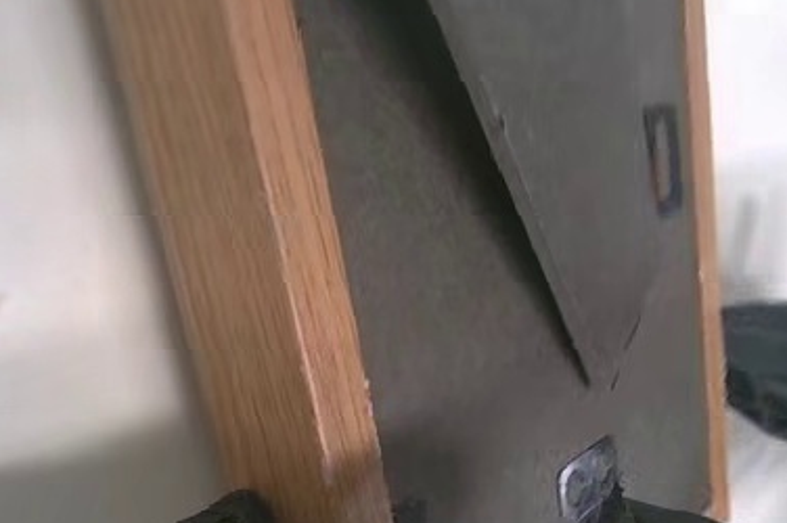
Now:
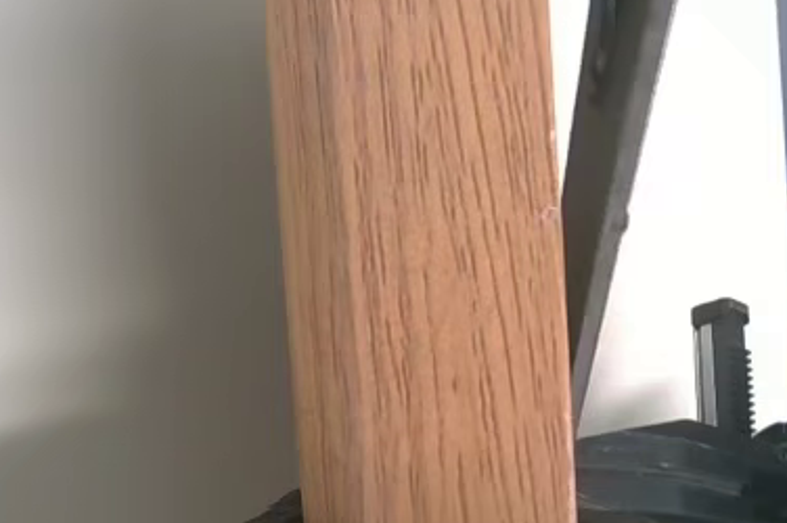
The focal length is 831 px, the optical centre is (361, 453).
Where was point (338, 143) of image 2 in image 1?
moved
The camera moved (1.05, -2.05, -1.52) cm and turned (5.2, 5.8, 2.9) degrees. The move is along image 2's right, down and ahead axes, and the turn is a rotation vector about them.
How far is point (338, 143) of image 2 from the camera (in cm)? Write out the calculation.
Match in image 1: it moved, so can't triangulate
Estimated depth ≈ 7.6 cm
